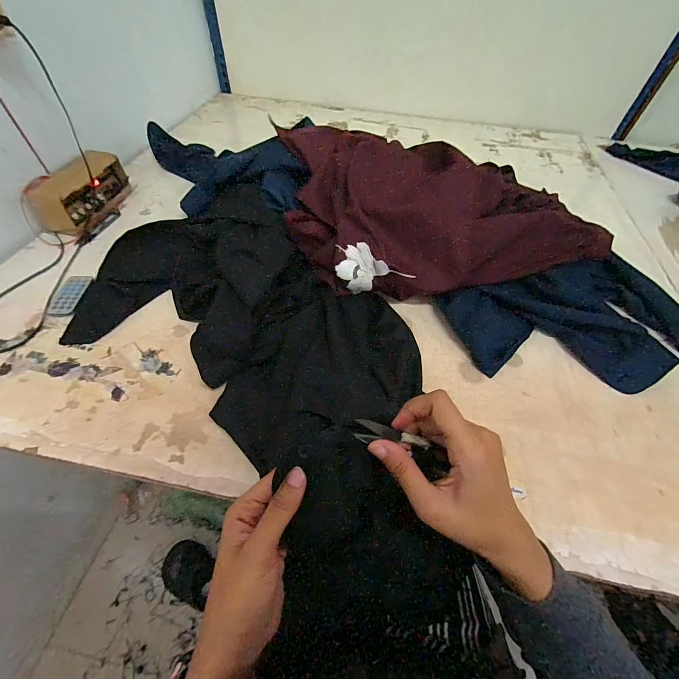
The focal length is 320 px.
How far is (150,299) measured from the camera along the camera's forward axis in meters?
0.532

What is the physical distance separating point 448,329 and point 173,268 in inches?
18.55

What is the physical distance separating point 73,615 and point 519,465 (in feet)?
3.890

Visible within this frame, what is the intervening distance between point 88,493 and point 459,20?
1745 mm

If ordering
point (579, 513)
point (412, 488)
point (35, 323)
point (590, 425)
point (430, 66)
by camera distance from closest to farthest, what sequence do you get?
1. point (412, 488)
2. point (579, 513)
3. point (590, 425)
4. point (35, 323)
5. point (430, 66)

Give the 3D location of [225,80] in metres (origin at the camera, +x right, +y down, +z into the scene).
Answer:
(-0.384, -0.873, 1.094)

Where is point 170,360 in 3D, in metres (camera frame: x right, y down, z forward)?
(-0.247, 0.030, 0.472)

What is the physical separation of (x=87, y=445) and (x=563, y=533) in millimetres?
567

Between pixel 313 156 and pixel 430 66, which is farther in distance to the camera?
pixel 430 66

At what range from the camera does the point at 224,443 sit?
40.4 cm

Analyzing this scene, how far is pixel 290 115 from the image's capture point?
3.642 feet

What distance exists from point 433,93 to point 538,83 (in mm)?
325

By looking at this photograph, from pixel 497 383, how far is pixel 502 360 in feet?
0.132

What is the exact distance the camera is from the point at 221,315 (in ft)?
1.611

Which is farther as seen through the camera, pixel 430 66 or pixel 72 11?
pixel 430 66

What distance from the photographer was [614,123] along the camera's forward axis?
3.299 ft

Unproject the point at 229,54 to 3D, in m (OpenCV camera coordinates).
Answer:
(-0.337, -0.873, 0.995)

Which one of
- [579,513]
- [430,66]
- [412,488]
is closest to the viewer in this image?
[412,488]

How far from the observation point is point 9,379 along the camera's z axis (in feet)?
1.434

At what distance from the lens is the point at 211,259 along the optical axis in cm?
54.0

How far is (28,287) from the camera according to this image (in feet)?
1.786

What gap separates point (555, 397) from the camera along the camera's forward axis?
0.460m
